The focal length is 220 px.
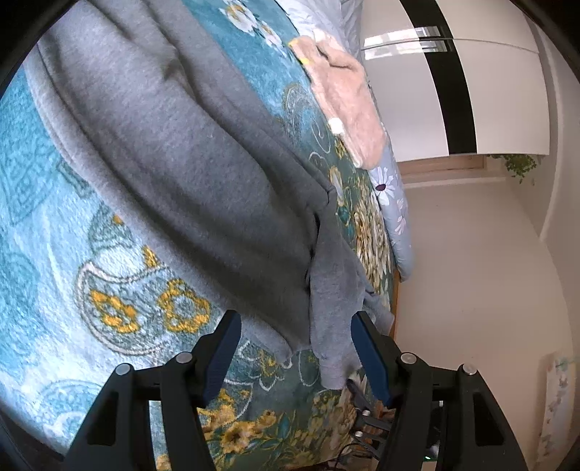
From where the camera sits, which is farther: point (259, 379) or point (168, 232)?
point (259, 379)

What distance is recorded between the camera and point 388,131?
154.3cm

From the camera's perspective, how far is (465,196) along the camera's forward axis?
2.449 meters

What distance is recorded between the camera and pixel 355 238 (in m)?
0.450

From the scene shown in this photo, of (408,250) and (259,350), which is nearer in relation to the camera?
(259,350)

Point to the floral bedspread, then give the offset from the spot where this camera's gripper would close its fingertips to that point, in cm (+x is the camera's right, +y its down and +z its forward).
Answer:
(119, 282), offset (-9.8, -1.9, -3.4)

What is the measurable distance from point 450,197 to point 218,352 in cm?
356.2

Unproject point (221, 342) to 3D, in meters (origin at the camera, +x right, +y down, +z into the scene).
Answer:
(-0.031, 0.037, 0.086)

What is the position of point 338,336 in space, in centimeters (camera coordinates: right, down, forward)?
(4.8, 8.5, 22.0)

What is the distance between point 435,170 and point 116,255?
4.060m

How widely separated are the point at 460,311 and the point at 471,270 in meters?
0.519

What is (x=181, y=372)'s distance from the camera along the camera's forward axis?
63 mm

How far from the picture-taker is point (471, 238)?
2.030 metres

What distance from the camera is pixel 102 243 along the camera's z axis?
0.089 meters

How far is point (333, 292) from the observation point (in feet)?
0.740

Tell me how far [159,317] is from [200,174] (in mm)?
93

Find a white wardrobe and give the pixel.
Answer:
(489, 91)

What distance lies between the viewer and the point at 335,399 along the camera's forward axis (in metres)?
0.327

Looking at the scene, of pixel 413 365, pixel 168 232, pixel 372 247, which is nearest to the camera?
pixel 413 365
